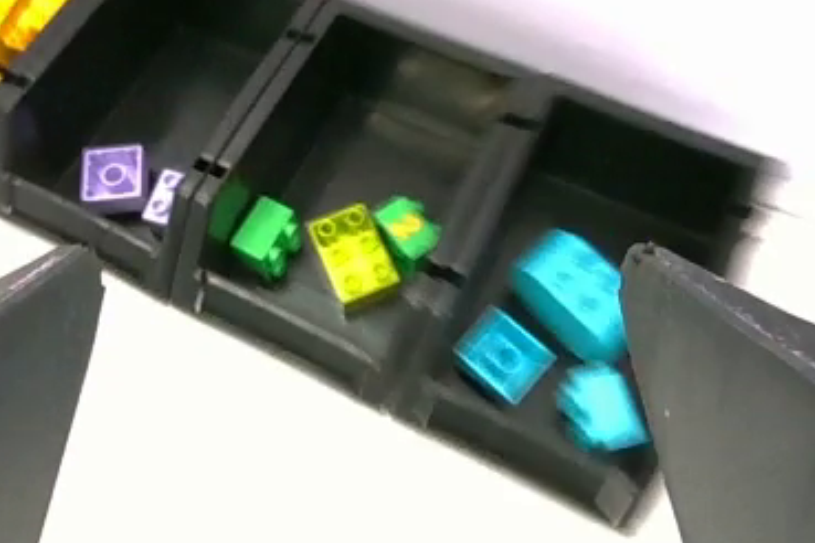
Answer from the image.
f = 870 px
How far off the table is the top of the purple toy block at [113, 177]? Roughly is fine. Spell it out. three centimetres
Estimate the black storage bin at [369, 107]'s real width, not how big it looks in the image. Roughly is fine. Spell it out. twelve centimetres
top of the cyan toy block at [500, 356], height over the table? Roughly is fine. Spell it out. three centimetres
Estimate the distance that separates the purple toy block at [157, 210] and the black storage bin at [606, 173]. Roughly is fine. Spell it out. twenty-four centimetres
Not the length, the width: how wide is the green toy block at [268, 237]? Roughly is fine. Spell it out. three centimetres
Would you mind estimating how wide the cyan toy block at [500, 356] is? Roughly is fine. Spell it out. four centimetres
